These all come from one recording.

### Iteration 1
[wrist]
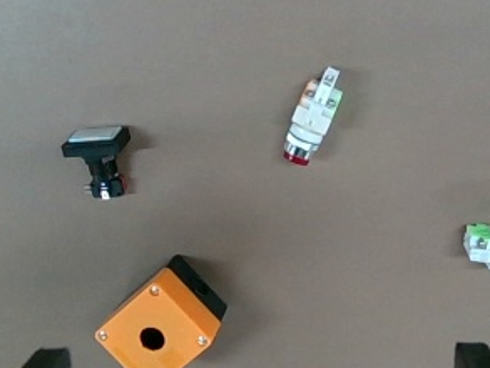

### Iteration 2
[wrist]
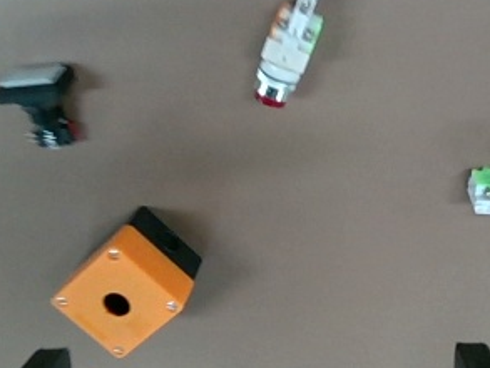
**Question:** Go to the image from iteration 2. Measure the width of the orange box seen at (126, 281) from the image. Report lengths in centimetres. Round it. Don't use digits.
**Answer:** Ten centimetres

